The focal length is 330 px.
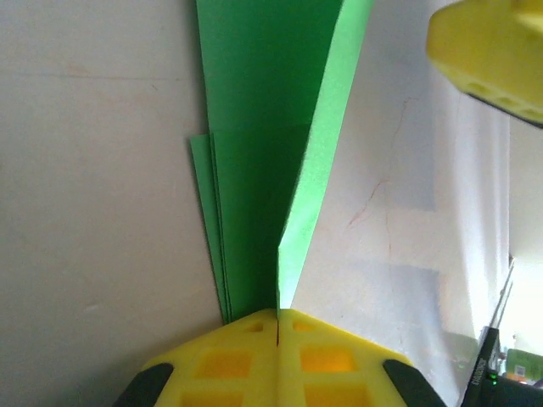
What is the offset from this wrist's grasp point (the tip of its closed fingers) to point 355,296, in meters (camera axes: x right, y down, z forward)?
(0.034, 0.005, 0.049)

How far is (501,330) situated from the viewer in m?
0.473

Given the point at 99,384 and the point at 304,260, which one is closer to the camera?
the point at 99,384

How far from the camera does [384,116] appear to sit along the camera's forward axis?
0.518 feet

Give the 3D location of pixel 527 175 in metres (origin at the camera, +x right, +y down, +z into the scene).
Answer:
(0.402, -0.044, 0.519)

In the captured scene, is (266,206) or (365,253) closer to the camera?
(266,206)

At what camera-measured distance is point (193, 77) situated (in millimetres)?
78

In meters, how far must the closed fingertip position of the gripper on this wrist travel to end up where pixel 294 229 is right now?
0.028

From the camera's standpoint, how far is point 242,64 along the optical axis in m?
0.085

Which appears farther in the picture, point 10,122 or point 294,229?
point 294,229

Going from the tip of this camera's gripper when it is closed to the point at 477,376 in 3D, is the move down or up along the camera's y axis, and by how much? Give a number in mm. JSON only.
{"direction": "down", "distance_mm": 145}

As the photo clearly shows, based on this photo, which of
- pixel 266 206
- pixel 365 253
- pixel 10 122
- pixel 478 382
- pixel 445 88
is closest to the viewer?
pixel 10 122

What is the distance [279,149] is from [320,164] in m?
0.020

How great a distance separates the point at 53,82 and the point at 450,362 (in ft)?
1.038

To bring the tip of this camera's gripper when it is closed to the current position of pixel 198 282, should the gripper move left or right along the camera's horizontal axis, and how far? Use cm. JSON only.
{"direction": "left", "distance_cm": 2.0}

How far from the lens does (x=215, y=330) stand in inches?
3.06

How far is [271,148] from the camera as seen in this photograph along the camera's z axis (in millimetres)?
94

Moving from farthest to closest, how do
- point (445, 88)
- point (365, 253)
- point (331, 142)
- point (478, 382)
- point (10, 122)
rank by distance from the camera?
1. point (478, 382)
2. point (445, 88)
3. point (365, 253)
4. point (331, 142)
5. point (10, 122)

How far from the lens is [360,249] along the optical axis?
14.3 cm

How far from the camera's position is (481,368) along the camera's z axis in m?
0.354

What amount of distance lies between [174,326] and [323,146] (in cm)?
7.0

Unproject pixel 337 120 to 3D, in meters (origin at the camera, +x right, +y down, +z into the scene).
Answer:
(0.023, -0.029, 0.117)

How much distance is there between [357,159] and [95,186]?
0.342 ft

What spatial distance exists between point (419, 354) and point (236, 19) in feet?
0.704

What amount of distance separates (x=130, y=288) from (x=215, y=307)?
0.024m

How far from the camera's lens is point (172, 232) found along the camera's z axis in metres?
0.075

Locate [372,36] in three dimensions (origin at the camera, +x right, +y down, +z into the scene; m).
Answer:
(0.044, -0.073, 0.146)
